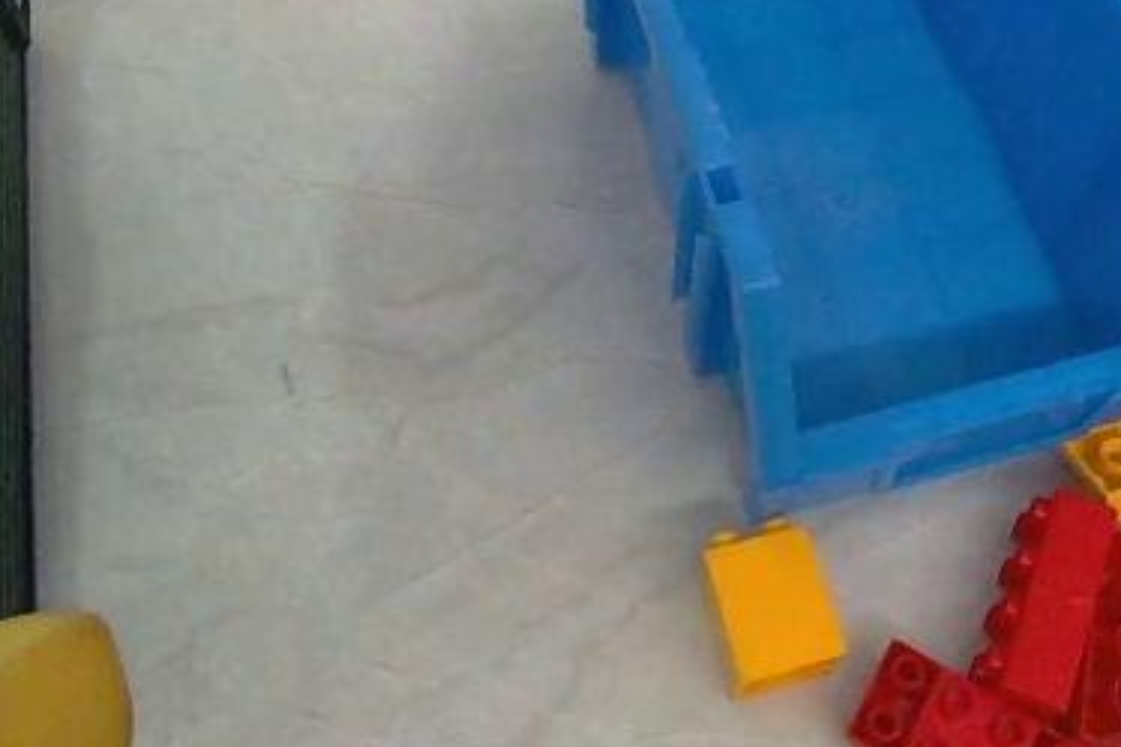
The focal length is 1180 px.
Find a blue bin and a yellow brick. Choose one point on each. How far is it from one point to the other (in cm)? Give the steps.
Blue bin: at (1101, 58), depth ~ 37.2 cm
Yellow brick: at (768, 592), depth ~ 33.7 cm
Offset across the image ~ 19.1 cm
Depth offset = 37.2 - 33.7 = 3.5 cm
Total distance = sqrt(offset across the image**2 + depth offset**2) = sqrt(19.1**2 + 3.5**2) = 19.4 cm
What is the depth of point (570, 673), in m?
0.353
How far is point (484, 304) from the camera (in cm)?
41.4
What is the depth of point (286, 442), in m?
0.384
